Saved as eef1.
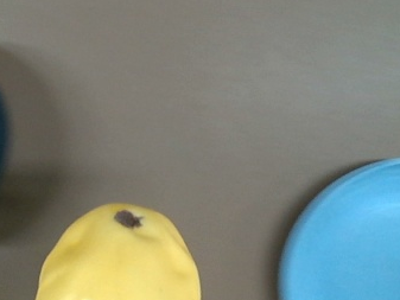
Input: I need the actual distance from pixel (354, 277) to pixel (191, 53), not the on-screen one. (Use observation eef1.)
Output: 225mm.
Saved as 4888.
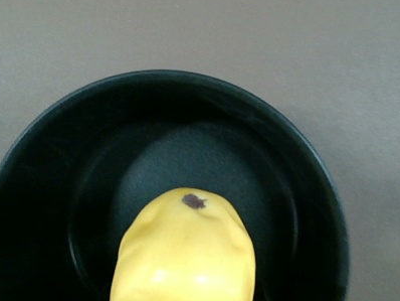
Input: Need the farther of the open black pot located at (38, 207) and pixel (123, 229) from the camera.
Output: Pixel (123, 229).
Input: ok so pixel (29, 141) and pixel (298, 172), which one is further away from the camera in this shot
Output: Pixel (298, 172).
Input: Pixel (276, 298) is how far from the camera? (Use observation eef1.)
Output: 390mm.
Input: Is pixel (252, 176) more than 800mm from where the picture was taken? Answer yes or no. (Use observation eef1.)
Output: No.
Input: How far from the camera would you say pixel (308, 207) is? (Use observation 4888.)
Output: 228mm.
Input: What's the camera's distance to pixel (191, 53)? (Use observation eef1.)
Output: 377mm.
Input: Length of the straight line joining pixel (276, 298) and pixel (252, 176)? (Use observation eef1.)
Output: 105mm.
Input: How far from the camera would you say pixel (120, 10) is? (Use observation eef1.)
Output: 372mm.
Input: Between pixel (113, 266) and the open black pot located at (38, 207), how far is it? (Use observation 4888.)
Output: 65mm.
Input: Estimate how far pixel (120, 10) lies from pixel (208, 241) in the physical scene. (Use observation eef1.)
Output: 204mm.
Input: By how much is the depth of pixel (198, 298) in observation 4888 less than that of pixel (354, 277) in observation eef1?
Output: 276mm.
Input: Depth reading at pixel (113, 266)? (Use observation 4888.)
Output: 257mm.
